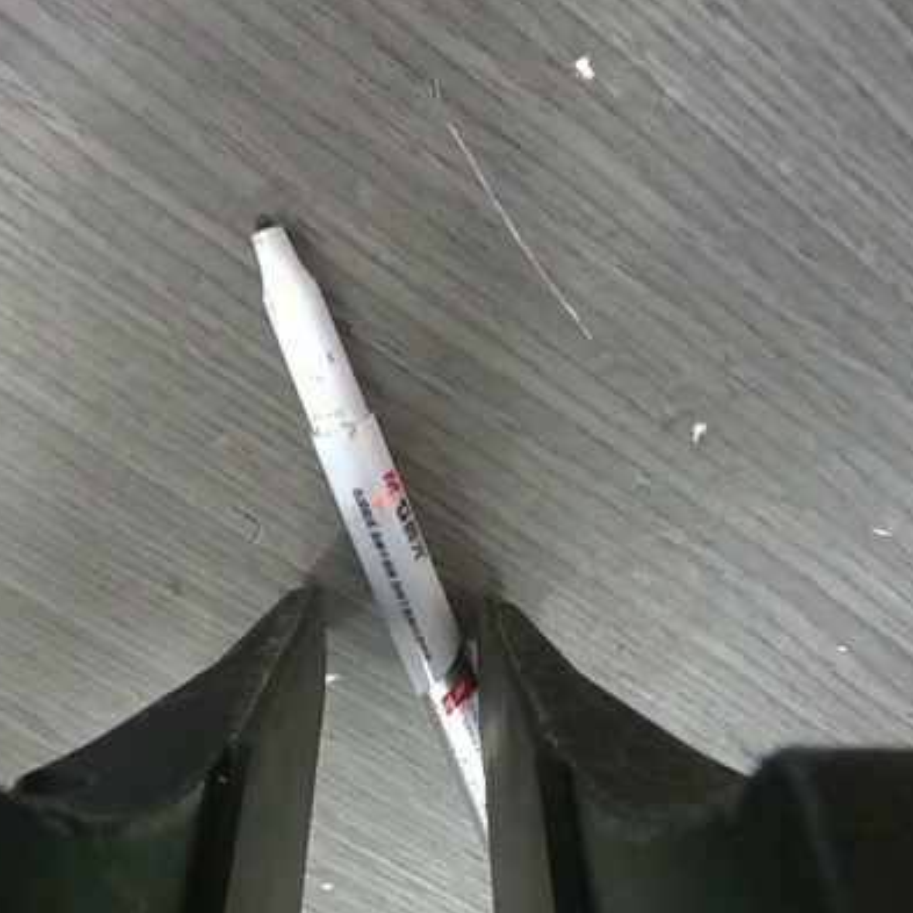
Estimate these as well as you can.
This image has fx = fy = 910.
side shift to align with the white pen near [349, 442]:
left by 0.6 cm
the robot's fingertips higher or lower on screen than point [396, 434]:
lower
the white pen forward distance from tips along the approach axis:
0.9 cm
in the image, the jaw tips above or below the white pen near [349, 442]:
below
